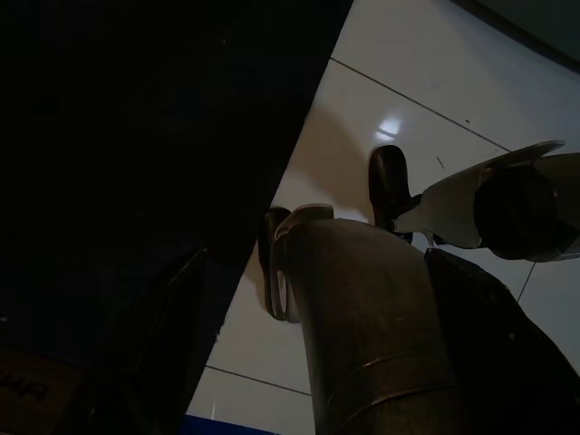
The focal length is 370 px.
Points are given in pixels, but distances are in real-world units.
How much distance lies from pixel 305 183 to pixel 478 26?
0.408 m

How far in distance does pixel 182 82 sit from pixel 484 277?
0.567m

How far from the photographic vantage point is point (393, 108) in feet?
2.101

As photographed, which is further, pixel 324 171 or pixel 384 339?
pixel 324 171

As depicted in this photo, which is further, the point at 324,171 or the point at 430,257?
the point at 324,171

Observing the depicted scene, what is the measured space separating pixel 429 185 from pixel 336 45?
0.940 ft

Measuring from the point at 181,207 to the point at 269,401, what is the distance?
372 millimetres

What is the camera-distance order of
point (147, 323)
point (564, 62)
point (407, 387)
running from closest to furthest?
point (147, 323) < point (407, 387) < point (564, 62)

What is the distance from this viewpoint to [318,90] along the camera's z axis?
0.610m

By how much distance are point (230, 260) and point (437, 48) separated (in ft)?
1.679

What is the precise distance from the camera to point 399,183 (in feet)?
2.042

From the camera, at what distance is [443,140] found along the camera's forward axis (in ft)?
2.154

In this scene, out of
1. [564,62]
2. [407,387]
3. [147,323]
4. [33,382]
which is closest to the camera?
[147,323]

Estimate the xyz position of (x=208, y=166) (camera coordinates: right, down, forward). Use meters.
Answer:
(-0.133, -0.080, 0.585)

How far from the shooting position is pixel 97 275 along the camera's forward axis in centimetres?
56.6

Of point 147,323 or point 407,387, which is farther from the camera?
point 407,387

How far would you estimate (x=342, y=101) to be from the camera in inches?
24.40

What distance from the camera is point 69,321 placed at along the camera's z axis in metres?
0.562

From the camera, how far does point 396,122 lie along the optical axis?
0.643 metres

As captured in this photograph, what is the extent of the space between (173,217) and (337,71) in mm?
360

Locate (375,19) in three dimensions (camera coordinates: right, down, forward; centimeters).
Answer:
(14.0, -33.4, 62.1)

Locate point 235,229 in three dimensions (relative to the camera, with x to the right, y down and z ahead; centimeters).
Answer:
(-9.5, 2.1, 60.5)

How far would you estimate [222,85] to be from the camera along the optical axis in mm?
575
